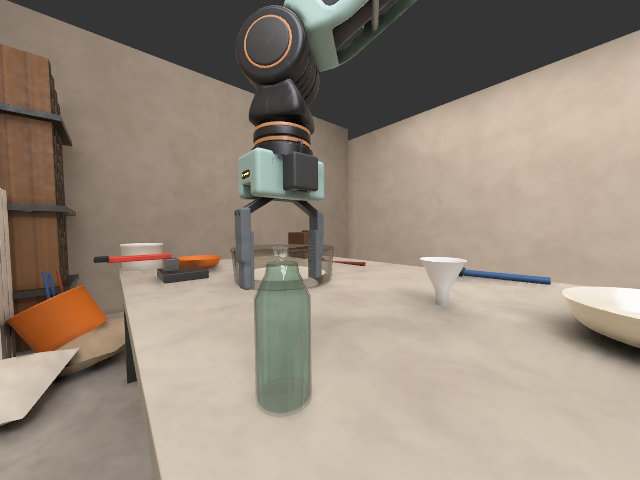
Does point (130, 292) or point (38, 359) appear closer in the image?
point (130, 292)

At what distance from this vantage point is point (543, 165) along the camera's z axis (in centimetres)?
245.5

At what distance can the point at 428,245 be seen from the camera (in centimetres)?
337.3

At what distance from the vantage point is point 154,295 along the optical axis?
751mm

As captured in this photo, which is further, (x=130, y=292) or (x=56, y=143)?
(x=56, y=143)

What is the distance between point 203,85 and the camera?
9.313 feet

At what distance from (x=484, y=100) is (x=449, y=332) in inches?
133.05

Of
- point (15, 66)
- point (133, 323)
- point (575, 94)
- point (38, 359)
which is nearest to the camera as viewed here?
point (133, 323)

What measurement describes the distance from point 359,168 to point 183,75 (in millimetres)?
2748

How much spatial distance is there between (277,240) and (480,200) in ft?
8.636

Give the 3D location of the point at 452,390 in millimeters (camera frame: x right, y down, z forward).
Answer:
(163, 185, 301)

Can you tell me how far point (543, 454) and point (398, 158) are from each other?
386.6 cm

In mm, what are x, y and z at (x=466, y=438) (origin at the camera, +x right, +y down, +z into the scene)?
(139, 188, 232)

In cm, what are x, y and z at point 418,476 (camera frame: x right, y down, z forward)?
(7.9, 19.0, 19.7)

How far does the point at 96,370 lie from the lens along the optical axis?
1.403m

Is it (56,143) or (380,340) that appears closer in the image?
(380,340)

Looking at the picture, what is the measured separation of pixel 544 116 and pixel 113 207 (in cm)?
432.2

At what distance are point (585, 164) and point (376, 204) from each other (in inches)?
91.52

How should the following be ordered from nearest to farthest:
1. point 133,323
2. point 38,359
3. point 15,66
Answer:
point 133,323, point 38,359, point 15,66

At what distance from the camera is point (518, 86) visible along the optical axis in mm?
2583

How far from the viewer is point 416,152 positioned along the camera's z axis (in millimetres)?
3459

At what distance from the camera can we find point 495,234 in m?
2.781

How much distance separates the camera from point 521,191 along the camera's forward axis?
8.508ft
